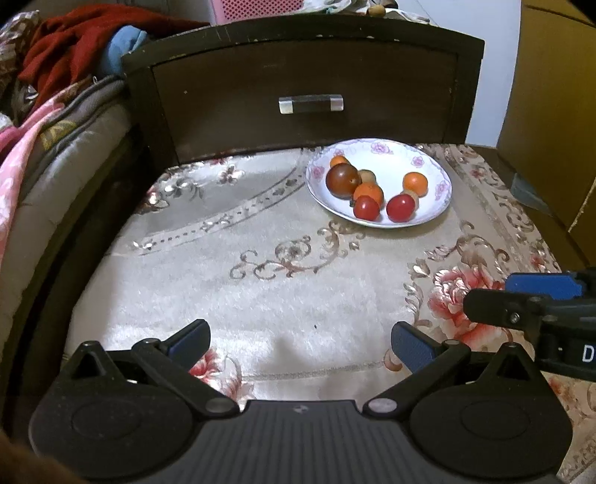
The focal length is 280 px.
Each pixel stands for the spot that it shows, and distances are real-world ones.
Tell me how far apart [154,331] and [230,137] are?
0.978 feet

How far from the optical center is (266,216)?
1.076 ft

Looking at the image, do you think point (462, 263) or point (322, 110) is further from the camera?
point (322, 110)

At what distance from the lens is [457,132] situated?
14.82 inches

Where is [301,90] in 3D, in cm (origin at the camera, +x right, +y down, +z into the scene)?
(0.3, -23.3, 33.6)

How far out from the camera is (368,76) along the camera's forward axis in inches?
12.56

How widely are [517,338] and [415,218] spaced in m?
0.172

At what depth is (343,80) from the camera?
32.5 centimetres

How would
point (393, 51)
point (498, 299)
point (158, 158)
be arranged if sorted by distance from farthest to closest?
1. point (158, 158)
2. point (393, 51)
3. point (498, 299)

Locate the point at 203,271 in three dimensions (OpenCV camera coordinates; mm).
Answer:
(-101, 15, 280)

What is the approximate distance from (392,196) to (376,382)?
0.224 metres

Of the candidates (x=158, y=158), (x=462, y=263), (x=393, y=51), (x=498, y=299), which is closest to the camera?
(x=498, y=299)

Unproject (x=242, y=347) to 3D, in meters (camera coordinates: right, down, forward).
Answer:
(-0.049, 0.077, 0.226)

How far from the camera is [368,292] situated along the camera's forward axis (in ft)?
0.830

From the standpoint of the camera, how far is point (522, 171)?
2.140 ft

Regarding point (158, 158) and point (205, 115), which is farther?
point (158, 158)

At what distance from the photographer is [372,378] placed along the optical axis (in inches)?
7.95

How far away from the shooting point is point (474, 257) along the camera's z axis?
262 mm

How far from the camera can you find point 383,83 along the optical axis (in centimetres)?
32.7

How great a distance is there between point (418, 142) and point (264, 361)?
0.398 metres

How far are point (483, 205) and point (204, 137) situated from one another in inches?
16.40

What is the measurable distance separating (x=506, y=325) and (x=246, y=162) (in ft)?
1.257

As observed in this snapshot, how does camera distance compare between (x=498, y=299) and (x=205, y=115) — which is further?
(x=205, y=115)
